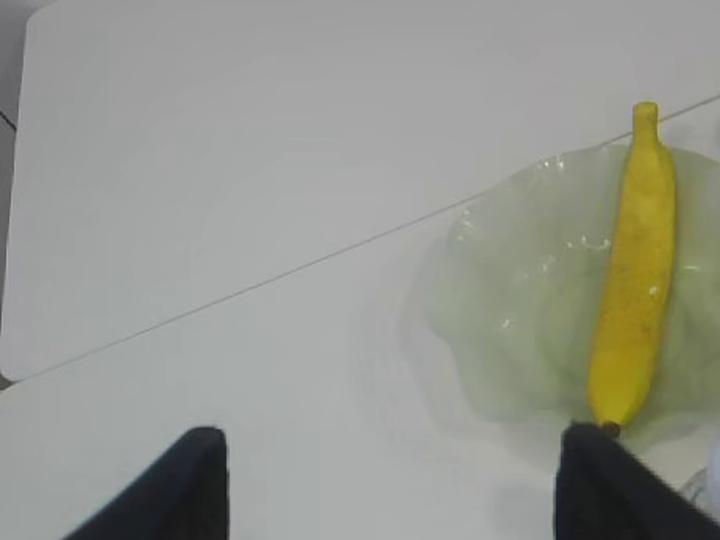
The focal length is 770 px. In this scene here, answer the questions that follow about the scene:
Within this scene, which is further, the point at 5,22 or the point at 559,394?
the point at 5,22

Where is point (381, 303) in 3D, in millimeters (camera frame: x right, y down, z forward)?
(16, 25, 559)

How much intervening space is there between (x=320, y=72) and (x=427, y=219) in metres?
0.236

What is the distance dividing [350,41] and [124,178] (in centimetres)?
25.8

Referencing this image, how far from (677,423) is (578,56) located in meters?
0.344

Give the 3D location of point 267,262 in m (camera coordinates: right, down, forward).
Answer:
(-0.074, -0.006, 0.620)

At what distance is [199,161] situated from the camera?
72.6cm

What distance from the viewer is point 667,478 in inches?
16.72

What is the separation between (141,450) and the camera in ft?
1.802

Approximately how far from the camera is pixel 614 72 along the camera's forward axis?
0.626 meters

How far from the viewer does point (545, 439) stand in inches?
18.05

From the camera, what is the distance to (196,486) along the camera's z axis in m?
0.100

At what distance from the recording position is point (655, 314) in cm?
45.2

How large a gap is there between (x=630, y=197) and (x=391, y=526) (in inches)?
9.90

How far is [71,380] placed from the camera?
612 millimetres

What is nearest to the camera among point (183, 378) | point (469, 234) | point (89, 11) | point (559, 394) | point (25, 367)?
point (559, 394)

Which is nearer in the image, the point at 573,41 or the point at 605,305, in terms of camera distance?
the point at 605,305

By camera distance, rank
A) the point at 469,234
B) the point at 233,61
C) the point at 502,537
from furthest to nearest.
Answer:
the point at 233,61
the point at 469,234
the point at 502,537

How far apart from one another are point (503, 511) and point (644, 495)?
36.8cm

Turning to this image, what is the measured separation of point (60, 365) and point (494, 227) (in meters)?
0.365

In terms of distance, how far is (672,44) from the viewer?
62.5 centimetres

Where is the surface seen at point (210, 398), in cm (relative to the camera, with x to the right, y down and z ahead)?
(-10.8, 9.3, 55.6)

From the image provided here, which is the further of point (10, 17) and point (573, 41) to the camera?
point (10, 17)
